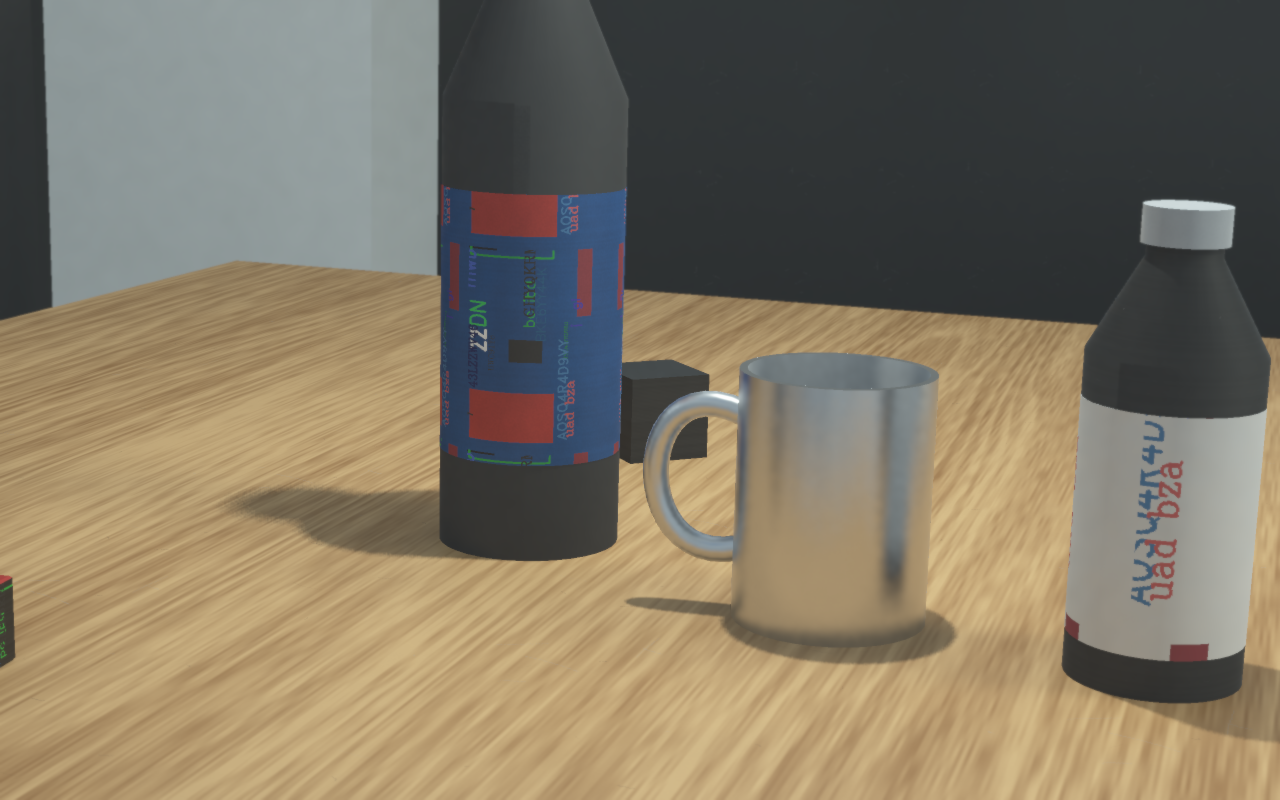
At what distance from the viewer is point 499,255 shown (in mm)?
823

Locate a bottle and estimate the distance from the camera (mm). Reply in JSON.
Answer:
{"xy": [1168, 471], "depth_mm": 685}

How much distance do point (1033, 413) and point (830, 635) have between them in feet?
1.467

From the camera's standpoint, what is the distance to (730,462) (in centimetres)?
102.7

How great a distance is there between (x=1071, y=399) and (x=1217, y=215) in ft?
1.726

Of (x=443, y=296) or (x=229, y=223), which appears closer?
(x=443, y=296)

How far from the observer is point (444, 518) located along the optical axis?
86.6 centimetres

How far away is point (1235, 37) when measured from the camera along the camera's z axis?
4.329m

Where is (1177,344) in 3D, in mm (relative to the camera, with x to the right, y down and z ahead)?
(177, -18, 681)

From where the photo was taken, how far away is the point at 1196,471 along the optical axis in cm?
68.4

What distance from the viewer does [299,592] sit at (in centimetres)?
79.7

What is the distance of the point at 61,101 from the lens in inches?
130.70

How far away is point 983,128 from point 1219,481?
11.673ft

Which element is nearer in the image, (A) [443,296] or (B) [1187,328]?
(B) [1187,328]

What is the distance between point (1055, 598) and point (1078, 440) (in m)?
0.119

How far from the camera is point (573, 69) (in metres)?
0.816

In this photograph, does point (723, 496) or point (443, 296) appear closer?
point (443, 296)

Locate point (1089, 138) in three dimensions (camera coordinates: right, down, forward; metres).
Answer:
(0.923, -0.537, 4.254)
